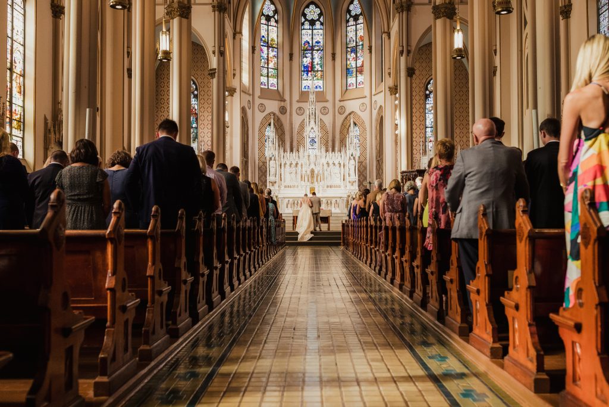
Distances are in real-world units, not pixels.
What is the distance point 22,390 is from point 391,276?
6.43 m

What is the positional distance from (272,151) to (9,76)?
14294mm

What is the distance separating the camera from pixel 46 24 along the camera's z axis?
1611cm

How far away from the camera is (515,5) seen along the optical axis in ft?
57.6

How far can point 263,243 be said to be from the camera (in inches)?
510

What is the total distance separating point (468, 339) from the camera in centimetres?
459

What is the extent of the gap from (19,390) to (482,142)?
3.49m

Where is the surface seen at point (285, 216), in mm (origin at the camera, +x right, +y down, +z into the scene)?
(-851, 550, 26547)

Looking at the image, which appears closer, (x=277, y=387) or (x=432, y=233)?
(x=277, y=387)

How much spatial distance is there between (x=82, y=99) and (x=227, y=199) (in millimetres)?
2769

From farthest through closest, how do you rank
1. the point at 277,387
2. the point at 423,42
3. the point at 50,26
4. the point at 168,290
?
the point at 423,42
the point at 50,26
the point at 168,290
the point at 277,387

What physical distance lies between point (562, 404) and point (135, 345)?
9.24ft

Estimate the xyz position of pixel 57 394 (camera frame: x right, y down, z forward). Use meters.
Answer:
(-1.10, 0.85, 2.69)

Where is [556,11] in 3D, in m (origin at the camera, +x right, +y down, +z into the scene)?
(3.75, -2.84, 8.95)

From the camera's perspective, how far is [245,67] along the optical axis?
3078cm

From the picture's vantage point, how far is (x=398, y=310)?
248 inches

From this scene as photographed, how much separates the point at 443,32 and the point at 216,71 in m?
9.57

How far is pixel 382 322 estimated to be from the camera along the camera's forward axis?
221 inches

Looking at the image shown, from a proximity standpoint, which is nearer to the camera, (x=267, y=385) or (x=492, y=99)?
(x=267, y=385)

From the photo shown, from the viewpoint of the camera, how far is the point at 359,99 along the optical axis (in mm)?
32156

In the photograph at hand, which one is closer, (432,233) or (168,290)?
(168,290)

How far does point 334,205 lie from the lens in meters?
27.2

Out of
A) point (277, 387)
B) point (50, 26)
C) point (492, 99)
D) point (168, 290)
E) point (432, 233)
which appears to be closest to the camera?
point (277, 387)
